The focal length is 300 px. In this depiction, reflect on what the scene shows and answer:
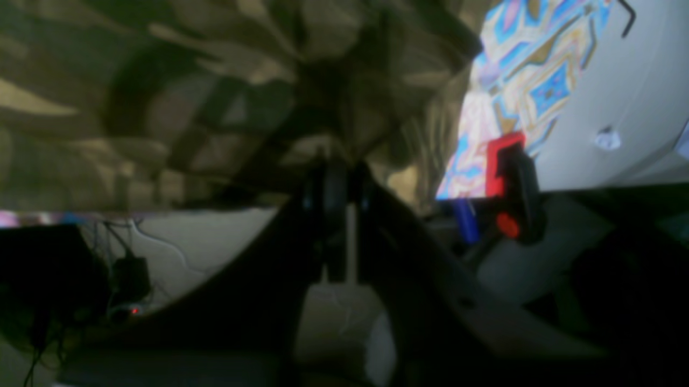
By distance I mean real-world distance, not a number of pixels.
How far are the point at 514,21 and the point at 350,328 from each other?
4.899 ft

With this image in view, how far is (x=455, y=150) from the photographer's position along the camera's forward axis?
8.50 inches

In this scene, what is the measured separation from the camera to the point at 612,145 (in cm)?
26.0

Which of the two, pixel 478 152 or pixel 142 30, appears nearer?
pixel 142 30

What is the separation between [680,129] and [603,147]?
0.132m

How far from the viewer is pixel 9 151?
0.409 feet

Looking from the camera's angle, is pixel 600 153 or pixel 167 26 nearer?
pixel 167 26

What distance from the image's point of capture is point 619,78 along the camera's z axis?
0.764 ft

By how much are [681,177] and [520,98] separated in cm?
35.1

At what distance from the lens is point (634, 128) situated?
27.7 centimetres

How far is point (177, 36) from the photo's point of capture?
4.78 inches

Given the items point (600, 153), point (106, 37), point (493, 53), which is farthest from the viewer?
point (600, 153)

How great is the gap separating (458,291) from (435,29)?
14.5cm

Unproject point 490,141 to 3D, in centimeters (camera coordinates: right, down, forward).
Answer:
(11.1, -4.1, 22.6)

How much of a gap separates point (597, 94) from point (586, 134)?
0.122 feet

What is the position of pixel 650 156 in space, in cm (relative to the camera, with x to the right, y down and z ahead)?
(33.3, -4.2, 31.7)

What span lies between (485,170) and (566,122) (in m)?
0.078

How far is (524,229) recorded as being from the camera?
23.0cm

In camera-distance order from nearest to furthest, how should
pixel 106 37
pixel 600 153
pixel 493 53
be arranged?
pixel 106 37 < pixel 493 53 < pixel 600 153

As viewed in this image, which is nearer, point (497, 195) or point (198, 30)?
point (198, 30)

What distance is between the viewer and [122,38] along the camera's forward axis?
11.7 centimetres

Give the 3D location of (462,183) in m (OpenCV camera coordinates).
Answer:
(0.096, -0.009, 0.243)

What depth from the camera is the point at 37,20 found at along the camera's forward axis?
108 mm
